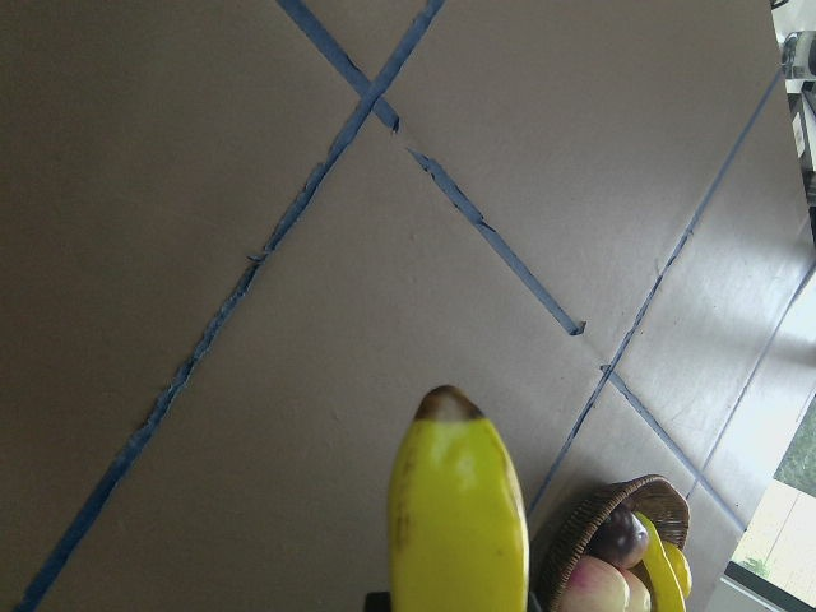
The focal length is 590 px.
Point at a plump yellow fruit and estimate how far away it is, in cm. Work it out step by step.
Location: (457, 525)
Edge pixels: (389, 499), (520, 499)
Size in the image = 520 - 389 = 131 px
Physical size ≈ 3.2 cm
Depth = focal length * physical size / size in the image = 590 * 3.2 / 131 = 14.4 cm
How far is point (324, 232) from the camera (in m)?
0.335
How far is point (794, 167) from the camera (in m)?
0.764
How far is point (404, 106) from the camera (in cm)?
34.5
